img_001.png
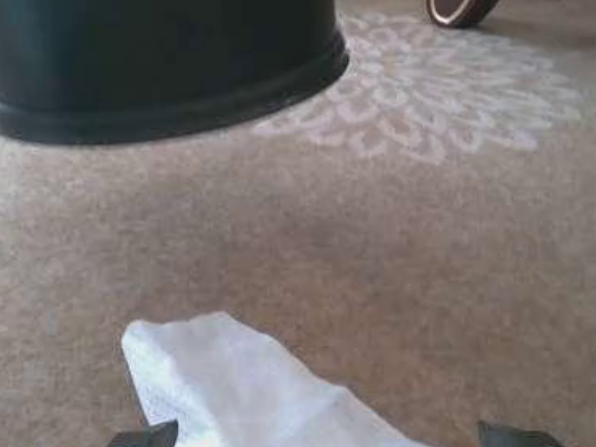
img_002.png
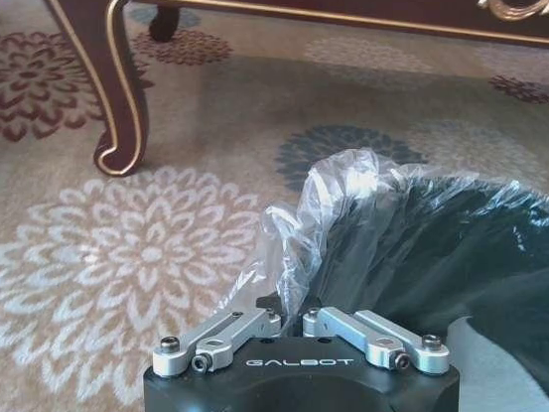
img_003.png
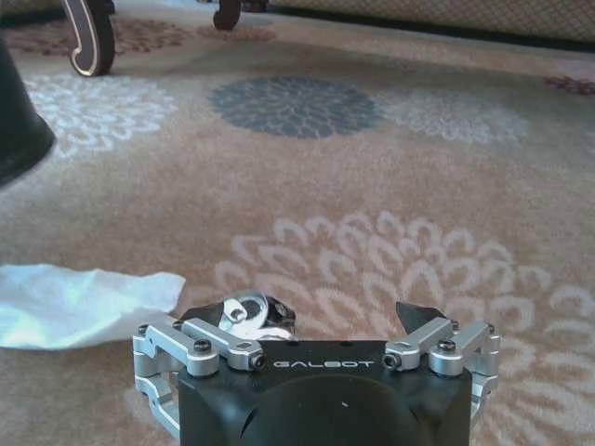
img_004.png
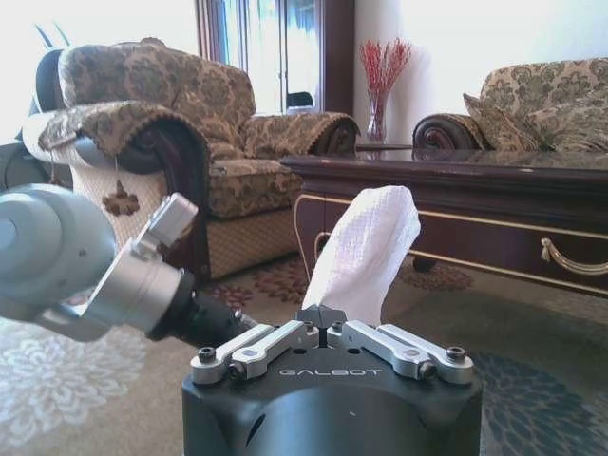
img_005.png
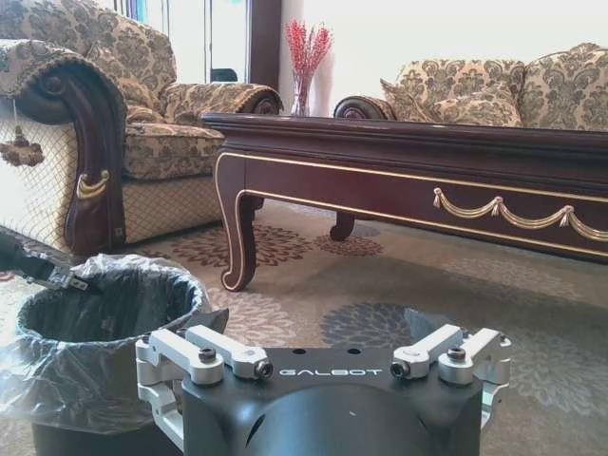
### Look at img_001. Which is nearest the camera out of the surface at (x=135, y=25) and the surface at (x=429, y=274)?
the surface at (x=135, y=25)

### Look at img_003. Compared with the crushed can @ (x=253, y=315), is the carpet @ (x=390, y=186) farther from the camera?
yes

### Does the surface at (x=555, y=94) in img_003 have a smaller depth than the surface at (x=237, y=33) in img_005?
yes

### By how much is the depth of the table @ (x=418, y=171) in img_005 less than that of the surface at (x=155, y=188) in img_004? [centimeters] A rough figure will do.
43cm

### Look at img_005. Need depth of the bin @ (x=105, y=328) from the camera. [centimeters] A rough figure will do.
56cm

